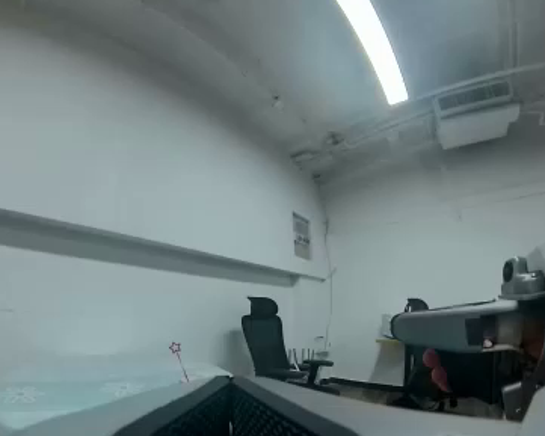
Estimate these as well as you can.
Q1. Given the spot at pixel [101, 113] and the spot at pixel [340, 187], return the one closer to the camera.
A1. The spot at pixel [101, 113]

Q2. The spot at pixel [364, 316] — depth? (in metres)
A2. Roughly 2.91 meters

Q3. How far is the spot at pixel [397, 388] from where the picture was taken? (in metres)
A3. Roughly 2.21 meters

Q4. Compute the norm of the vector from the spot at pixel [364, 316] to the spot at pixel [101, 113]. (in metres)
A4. Roughly 3.59 meters

